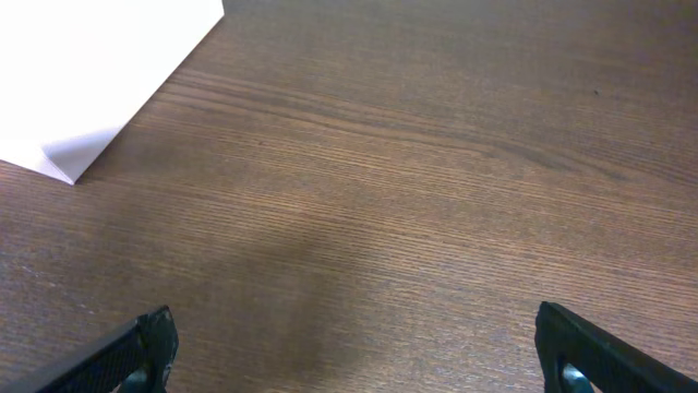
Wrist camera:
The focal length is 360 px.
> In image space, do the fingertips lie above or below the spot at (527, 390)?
above
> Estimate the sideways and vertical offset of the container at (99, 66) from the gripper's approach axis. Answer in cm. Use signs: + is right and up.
-13.9, 5.5
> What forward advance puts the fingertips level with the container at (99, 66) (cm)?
13.6
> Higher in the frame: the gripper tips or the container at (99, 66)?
the container at (99, 66)
